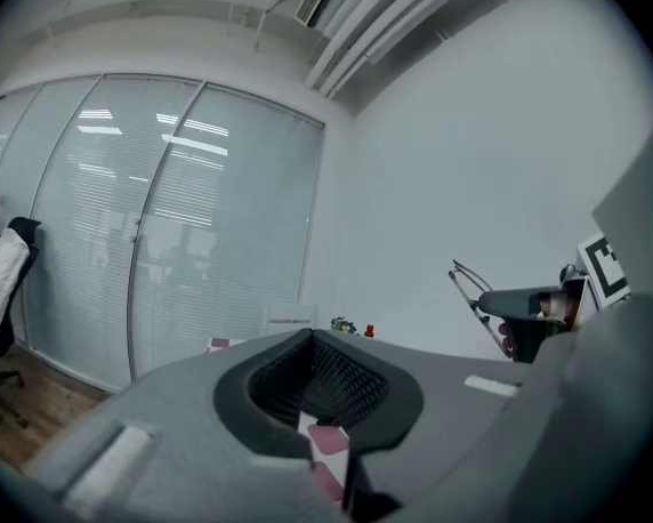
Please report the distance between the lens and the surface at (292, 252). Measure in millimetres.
1137mm
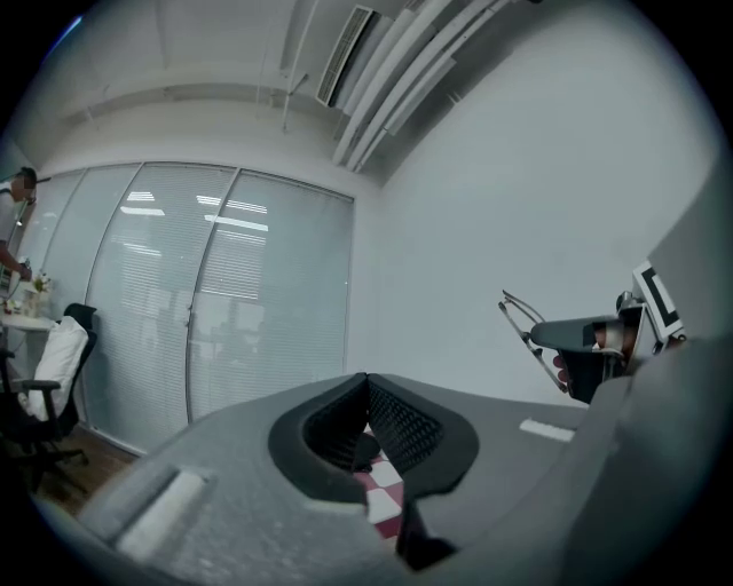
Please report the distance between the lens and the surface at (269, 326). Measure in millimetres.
1032mm
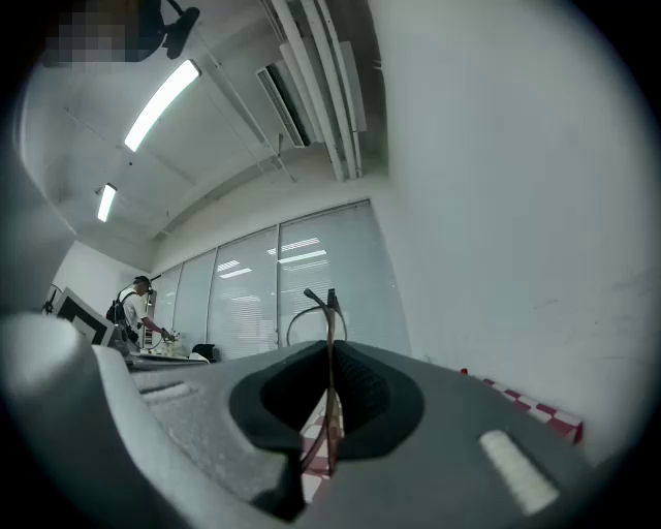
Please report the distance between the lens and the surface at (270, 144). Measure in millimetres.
1487mm
